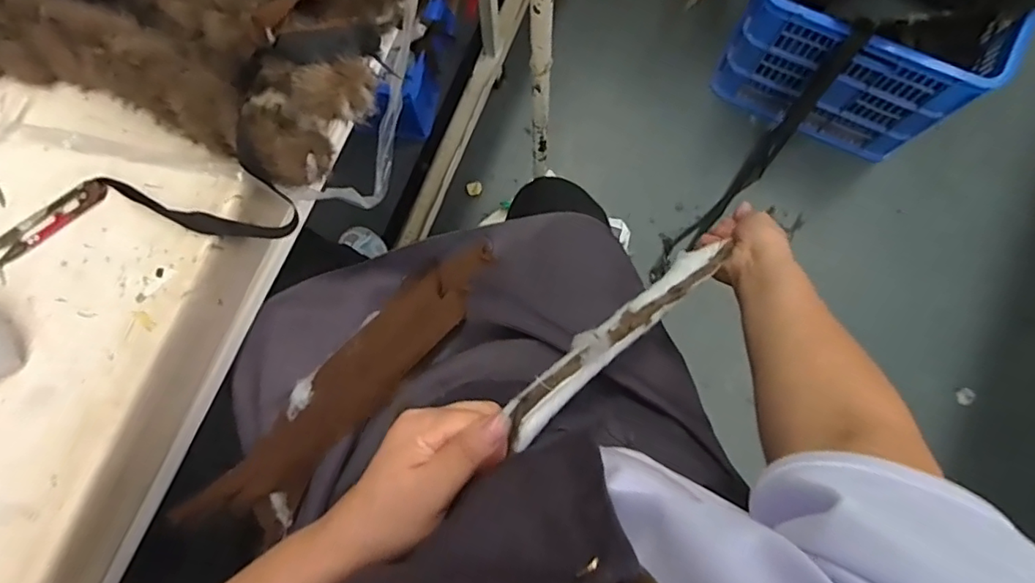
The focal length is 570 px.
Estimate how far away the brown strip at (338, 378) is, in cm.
55.0
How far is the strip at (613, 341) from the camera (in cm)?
44.7
